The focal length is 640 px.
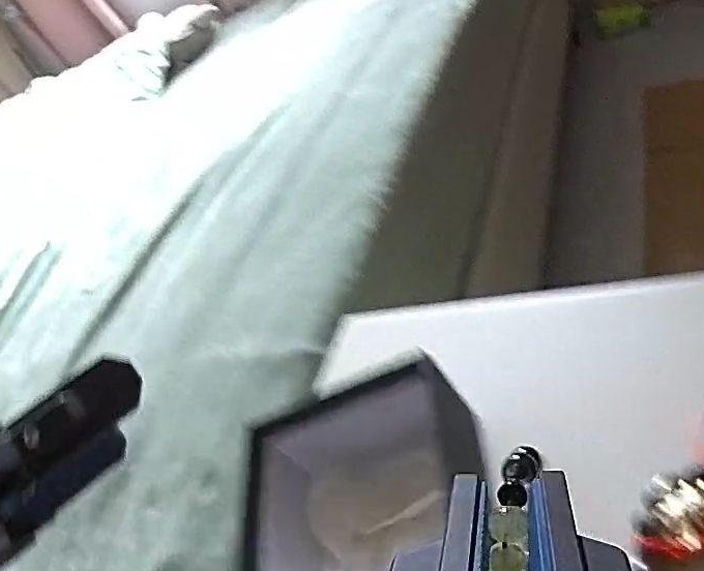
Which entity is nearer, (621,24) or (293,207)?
(293,207)

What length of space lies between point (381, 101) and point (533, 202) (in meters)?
0.309

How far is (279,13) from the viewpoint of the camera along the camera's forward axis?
4.495 feet

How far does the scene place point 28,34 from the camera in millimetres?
2012

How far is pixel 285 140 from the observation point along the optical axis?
0.740m

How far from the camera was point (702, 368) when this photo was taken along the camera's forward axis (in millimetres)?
253

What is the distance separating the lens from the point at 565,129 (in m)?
1.225

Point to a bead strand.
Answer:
(509, 551)

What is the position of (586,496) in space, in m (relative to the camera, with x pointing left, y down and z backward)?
(-0.097, 0.090, -0.247)

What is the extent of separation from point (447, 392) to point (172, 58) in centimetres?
151.5

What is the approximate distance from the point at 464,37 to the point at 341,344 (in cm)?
52.4

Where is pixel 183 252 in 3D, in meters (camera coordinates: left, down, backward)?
(0.182, -0.036, -0.671)

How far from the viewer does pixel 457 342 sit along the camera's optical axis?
352mm

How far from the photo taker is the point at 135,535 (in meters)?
0.398

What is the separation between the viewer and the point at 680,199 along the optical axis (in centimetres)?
91.7

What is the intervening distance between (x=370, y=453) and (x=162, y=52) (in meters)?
1.479

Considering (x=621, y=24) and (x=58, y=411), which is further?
(x=621, y=24)

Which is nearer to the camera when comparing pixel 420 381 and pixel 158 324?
pixel 420 381
